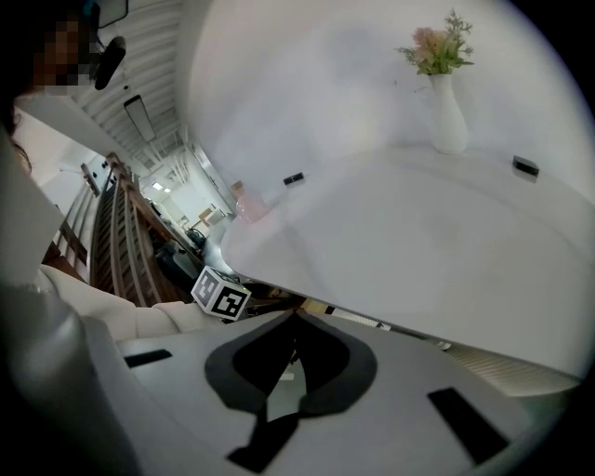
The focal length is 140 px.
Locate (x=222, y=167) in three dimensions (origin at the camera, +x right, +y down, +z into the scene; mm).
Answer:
(-1032, -1029, 1707)

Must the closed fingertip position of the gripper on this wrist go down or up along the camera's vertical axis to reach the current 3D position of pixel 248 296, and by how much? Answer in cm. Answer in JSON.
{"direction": "down", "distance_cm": 5.0}

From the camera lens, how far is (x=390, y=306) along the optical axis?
9.8cm

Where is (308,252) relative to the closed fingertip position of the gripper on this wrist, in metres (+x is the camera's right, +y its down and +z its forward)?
(0.023, -0.038, 0.082)

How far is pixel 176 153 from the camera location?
8.452 feet

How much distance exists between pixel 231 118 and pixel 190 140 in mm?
2025

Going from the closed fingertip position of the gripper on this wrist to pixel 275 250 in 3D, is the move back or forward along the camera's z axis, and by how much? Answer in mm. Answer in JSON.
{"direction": "forward", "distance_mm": 117}

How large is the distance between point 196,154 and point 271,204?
3192 millimetres

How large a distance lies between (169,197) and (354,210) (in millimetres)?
4737

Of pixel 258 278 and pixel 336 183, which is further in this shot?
pixel 336 183

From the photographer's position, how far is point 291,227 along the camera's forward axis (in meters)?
0.26

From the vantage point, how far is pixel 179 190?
3224 millimetres

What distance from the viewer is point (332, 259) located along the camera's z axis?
16.2cm

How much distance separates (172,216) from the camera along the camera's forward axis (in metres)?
3.09

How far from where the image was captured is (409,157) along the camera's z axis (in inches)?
10.84

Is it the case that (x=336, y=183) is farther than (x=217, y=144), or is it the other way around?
(x=217, y=144)

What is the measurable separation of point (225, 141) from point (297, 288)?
1.64 m

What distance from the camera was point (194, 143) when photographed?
6.076 ft

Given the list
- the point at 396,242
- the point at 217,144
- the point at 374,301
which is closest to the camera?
the point at 374,301

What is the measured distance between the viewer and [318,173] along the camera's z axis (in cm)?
44.6

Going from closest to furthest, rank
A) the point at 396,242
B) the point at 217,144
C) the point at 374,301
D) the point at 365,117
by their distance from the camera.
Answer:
the point at 374,301
the point at 396,242
the point at 365,117
the point at 217,144

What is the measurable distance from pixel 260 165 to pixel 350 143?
80.8 centimetres

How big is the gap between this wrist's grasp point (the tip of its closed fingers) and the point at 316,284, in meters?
0.05

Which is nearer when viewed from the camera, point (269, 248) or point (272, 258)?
point (272, 258)

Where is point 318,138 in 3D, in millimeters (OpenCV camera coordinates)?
(105, -488, 572)

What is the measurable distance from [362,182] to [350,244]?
18.3 centimetres

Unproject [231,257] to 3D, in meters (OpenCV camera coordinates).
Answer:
(-0.135, 0.033, 0.275)
